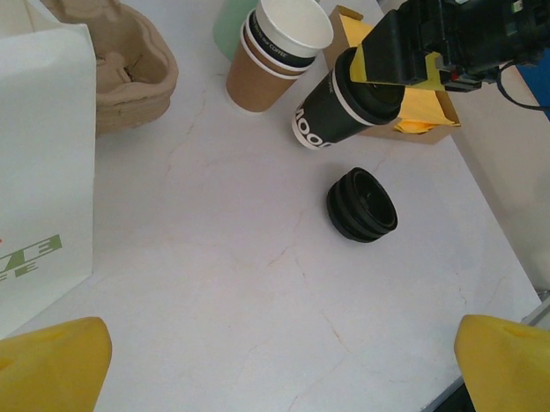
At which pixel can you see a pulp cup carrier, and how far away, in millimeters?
(126, 56), 336 millimeters

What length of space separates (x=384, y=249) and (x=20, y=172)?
17.02 inches

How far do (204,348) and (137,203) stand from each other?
0.151 m

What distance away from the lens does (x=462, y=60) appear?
27.4cm

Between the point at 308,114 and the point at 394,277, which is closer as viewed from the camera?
the point at 308,114

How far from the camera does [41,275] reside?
21.3 centimetres

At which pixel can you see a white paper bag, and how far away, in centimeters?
(38, 171), 11.3 centimeters

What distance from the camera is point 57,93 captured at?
8.8 centimetres

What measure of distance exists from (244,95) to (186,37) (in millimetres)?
126

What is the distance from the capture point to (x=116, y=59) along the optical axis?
33.5cm

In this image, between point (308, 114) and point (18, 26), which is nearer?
point (18, 26)

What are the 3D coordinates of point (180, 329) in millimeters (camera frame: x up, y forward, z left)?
(-112, 313, 86)

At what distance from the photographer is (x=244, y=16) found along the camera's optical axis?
1.360ft

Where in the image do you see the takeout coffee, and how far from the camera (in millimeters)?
[333,114], 374 millimeters

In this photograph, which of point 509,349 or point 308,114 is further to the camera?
point 308,114

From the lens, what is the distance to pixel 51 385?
2.88 inches

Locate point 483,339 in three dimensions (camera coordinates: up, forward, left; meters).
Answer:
(-0.032, 0.083, -0.050)

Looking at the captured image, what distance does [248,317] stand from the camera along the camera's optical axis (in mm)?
346

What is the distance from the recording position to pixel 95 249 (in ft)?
1.005

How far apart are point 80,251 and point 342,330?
285 mm
